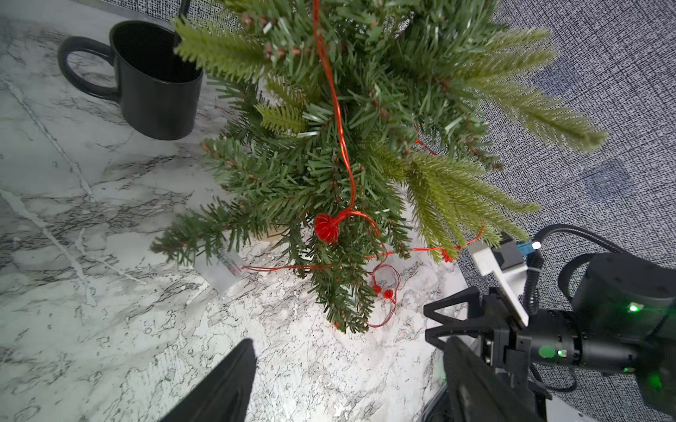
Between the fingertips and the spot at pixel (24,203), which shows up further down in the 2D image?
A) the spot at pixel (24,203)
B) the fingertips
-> B) the fingertips
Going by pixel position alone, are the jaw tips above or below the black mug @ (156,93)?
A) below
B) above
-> A) below
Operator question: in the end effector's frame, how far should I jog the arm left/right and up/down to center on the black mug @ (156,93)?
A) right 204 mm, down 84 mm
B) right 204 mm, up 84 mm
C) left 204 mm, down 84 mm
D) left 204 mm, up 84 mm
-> D) left 204 mm, up 84 mm
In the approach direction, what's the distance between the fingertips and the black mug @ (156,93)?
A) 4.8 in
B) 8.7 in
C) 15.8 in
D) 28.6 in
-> B) 8.7 in
